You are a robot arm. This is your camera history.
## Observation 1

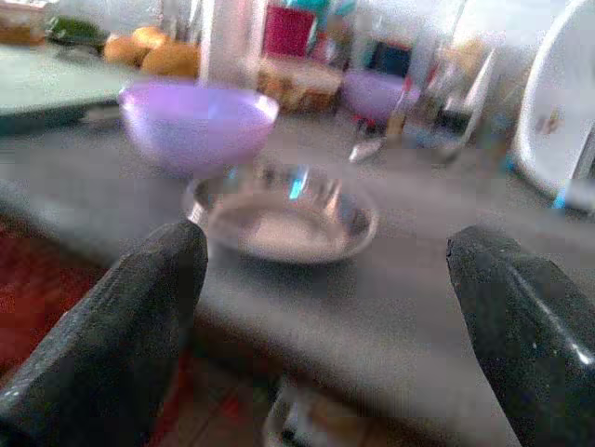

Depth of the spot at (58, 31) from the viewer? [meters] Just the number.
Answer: 0.678
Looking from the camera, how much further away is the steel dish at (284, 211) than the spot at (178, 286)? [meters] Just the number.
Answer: 0.205
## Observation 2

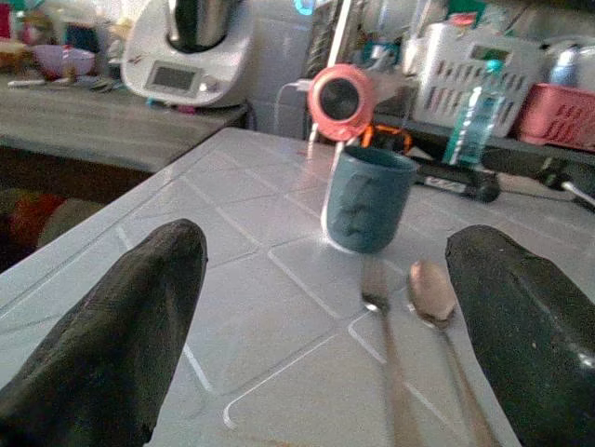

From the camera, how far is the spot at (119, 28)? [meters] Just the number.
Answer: 1.021
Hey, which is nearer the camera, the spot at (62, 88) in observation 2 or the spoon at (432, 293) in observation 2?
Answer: spoon at (432, 293) in observation 2
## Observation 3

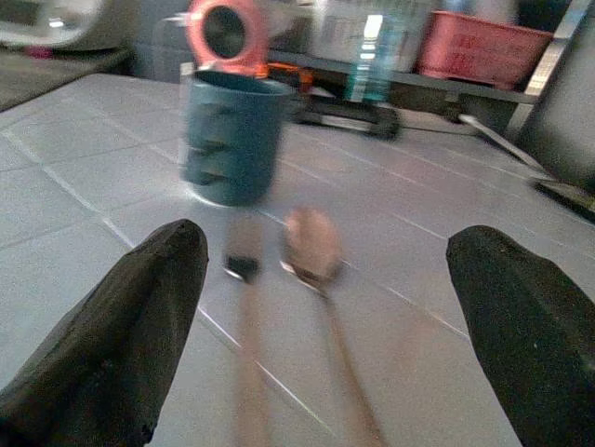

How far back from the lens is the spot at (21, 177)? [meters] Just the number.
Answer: 0.285
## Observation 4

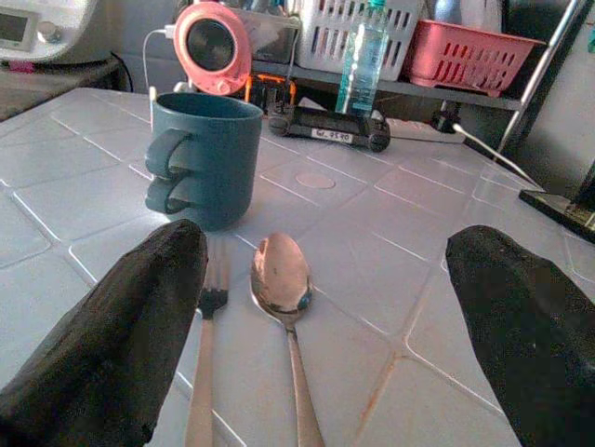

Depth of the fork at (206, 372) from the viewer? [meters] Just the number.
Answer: 0.174
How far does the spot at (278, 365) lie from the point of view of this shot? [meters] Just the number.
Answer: 0.186
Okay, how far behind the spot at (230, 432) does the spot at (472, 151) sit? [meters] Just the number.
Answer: 0.531
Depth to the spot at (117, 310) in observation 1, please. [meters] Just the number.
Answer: 0.062
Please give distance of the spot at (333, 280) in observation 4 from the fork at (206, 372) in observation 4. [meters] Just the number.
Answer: 0.112
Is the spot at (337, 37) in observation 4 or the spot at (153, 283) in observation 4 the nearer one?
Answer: spot at (153, 283) in observation 4
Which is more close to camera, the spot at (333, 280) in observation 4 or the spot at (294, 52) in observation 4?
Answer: spot at (333, 280) in observation 4
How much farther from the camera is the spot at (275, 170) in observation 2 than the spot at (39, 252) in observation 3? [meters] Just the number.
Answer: 0.366
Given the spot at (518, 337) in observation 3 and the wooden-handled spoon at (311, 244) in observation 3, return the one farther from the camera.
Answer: wooden-handled spoon at (311, 244) in observation 3
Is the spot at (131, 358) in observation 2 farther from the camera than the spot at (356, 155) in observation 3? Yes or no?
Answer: no
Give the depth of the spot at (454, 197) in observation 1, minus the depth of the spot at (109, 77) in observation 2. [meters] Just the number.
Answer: -0.592
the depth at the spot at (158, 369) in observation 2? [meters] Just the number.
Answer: 0.073
